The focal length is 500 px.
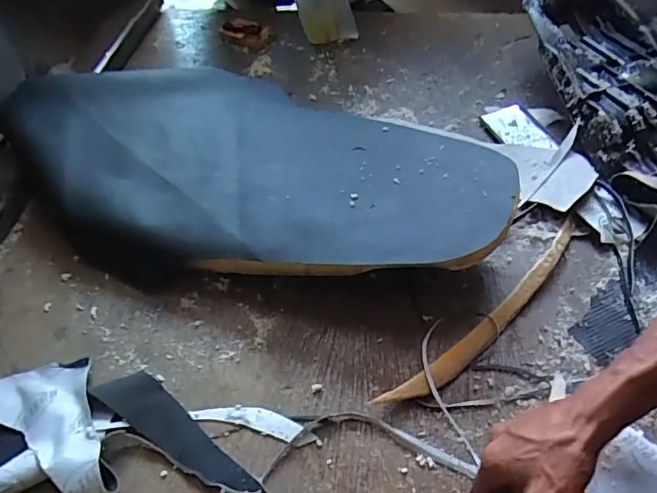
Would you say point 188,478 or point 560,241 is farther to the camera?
point 560,241

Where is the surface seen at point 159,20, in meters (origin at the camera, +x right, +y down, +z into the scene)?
(-0.339, -0.455, 1.058)

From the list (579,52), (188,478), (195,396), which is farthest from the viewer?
(579,52)

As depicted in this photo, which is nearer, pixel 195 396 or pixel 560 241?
pixel 195 396

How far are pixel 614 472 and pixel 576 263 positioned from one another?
0.260 metres

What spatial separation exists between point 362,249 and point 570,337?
0.849ft

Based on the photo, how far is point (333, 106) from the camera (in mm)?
875

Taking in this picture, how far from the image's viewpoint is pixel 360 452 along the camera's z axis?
1.622 feet

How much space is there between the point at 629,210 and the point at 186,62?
814mm

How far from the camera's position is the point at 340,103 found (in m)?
0.879

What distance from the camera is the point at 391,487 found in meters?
0.473

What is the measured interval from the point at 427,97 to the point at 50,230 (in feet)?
2.062

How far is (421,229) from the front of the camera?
1.803 ft

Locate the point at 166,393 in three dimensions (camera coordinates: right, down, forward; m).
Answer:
(-0.173, 0.159, 0.545)

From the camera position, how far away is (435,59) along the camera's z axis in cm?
95.5

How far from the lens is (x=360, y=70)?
934mm

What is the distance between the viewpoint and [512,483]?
0.381m

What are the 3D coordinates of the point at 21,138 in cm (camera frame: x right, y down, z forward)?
(-42.6, -14.9, 73.5)

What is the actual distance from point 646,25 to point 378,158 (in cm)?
55.1

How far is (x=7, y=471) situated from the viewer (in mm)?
487

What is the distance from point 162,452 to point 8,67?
24.70 inches

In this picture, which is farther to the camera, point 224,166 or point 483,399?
point 224,166

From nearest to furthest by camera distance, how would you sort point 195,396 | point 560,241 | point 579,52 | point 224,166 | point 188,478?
point 188,478 → point 195,396 → point 560,241 → point 224,166 → point 579,52
